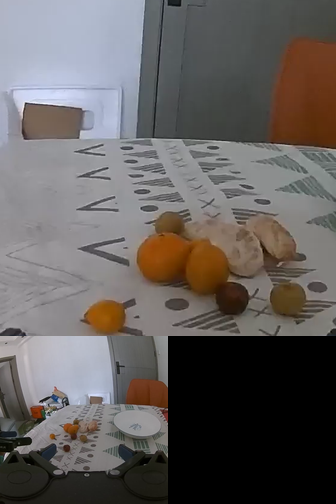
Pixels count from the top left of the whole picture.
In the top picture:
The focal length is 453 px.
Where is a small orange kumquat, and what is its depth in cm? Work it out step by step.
Pixel: (106, 316)
Edge pixels: (84, 317), (125, 317)
Span in the image = 125 - 84 = 41 px
Real span: about 2.9 cm
Depth = focal length * real span / span in the image = 453 * 2.9 / 41 = 32.0 cm
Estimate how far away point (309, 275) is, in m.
0.389
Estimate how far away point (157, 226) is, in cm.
41.7
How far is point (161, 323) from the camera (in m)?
0.323
